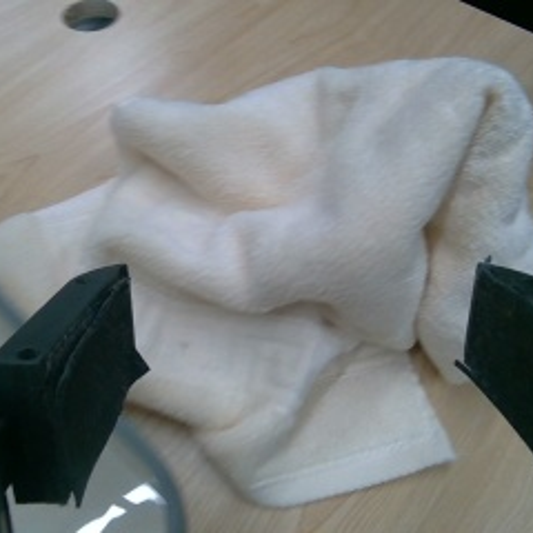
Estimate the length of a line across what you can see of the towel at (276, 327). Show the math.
True size ≈ 19.9 cm
Edge pixels: (239, 99), (306, 503)
Apparent size = √((306 - 239)² + (503 - 99)²) = 410 px
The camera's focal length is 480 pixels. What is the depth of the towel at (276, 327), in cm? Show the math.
Depth = focal length × true size / apparent size = 480 × 19.9 / 410 = 23.3 cm
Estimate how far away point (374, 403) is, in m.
0.250
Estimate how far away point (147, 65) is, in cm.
38.6
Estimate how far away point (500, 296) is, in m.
0.086
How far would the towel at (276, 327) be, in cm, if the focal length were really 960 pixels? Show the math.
Depth = focal length × true size / apparent size = 960 × 19.9 / 410 = 46.6 cm
